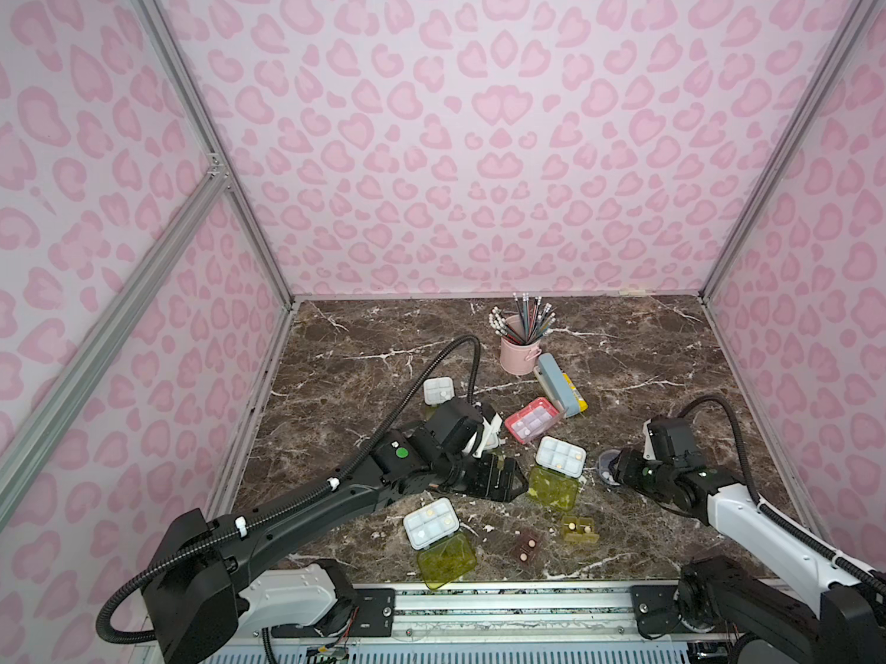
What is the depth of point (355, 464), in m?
0.52
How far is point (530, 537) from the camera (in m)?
0.83
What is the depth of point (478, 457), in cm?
68.8
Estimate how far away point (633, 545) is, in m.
0.82
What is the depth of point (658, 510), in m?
0.86
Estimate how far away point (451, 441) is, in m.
0.61
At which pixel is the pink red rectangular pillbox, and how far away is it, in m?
(537, 417), 0.985 m
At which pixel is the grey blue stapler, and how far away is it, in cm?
(548, 371), 100.2 cm
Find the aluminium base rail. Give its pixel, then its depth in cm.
(578, 613), 76.2 cm
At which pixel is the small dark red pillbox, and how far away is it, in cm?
(528, 545), 81.7 cm
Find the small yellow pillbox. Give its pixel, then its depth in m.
(580, 531), 0.819 m
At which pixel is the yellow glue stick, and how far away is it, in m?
(583, 406), 0.992 m
